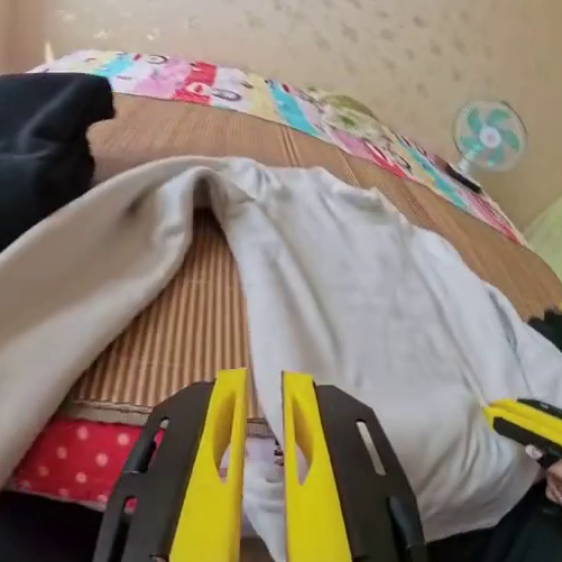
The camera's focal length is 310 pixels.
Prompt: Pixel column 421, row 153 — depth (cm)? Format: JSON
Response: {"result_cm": 150.7}

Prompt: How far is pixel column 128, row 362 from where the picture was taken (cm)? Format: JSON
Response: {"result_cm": 22.5}

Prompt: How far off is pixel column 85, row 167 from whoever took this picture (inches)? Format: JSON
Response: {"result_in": 13.7}

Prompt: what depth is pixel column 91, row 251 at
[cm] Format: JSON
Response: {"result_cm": 25.8}

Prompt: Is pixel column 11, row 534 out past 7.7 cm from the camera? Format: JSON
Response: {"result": true}

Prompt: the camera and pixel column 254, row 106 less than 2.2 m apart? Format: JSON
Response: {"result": true}

